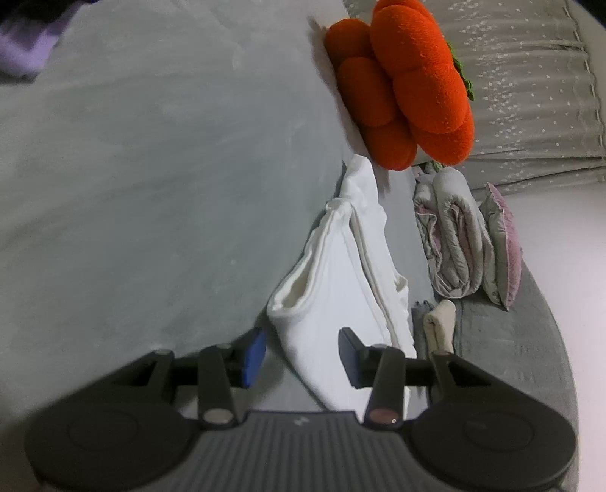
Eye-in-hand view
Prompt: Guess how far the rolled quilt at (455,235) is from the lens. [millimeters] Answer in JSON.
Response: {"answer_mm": 1048}

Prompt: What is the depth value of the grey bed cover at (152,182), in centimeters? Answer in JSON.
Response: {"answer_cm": 10.5}

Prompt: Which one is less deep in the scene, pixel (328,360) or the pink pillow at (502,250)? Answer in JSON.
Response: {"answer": "pixel (328,360)"}

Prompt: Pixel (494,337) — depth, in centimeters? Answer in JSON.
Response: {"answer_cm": 101.6}

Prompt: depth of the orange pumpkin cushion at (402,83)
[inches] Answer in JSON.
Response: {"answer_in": 13.8}

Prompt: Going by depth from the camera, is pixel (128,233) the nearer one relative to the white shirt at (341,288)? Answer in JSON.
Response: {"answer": true}

